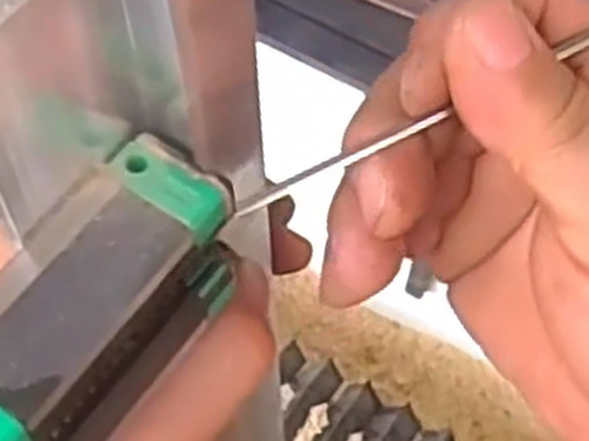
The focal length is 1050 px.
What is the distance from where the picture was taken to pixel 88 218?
0.695 ft

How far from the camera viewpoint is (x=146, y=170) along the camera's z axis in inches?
8.63

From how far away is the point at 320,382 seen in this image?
0.89 m

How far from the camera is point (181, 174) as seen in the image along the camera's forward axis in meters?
0.22

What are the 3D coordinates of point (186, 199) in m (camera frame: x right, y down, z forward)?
(-0.022, -0.004, 0.214)

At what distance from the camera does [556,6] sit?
0.821ft

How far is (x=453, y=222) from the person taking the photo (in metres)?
0.28

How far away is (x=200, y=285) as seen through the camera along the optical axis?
0.24 meters

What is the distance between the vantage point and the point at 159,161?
0.720ft

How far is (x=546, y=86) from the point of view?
0.23 m

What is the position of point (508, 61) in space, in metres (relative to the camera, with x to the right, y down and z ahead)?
(0.047, -0.035, 0.229)
